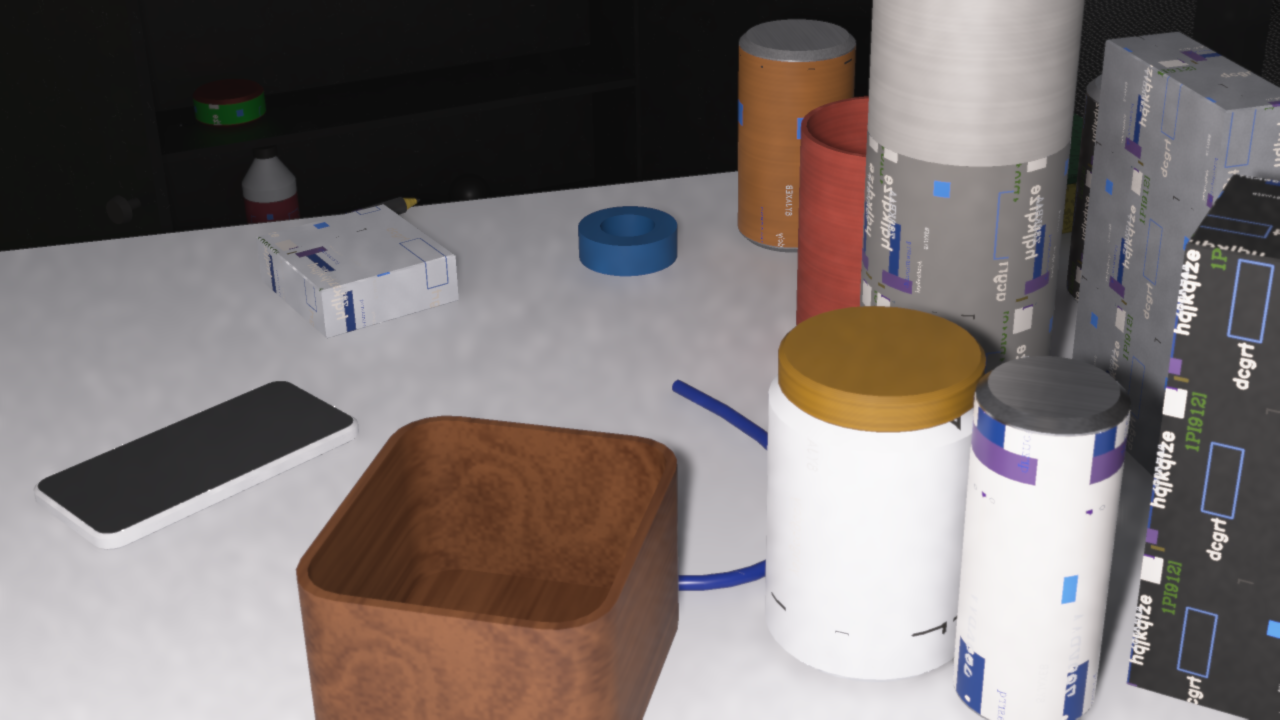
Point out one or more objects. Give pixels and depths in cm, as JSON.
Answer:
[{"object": "can", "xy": [1038, 537], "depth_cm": 62.2}, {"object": "jar", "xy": [869, 490], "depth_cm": 64.7}]

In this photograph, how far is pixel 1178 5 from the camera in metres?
3.864

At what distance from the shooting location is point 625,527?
73.1cm

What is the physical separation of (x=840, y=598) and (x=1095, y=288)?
0.842 feet

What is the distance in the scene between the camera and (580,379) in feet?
3.002

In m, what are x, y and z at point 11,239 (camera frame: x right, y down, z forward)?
(-0.656, -0.126, 1.873)

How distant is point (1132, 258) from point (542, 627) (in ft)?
1.168

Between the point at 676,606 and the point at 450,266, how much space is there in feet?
1.079

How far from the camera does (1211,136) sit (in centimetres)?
73.4

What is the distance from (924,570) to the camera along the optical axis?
665mm

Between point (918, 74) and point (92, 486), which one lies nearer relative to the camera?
point (918, 74)

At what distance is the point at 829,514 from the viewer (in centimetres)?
65.8

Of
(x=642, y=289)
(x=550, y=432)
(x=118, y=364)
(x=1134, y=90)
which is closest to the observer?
(x=550, y=432)

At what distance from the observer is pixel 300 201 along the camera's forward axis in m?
2.352

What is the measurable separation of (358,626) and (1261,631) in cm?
32.4

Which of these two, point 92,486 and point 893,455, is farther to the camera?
point 92,486

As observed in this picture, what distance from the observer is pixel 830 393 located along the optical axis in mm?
640

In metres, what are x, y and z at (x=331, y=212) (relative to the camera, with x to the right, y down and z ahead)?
(-0.409, -0.195, 2.377)
